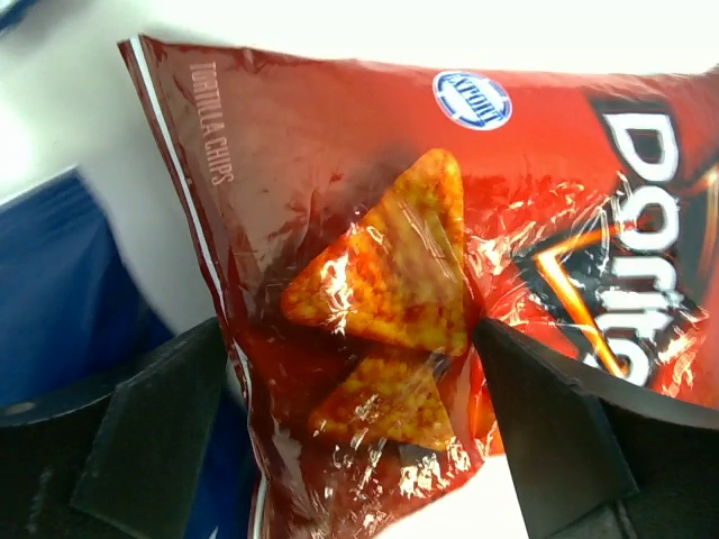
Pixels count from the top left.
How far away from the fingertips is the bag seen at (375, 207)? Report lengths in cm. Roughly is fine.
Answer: ~5 cm
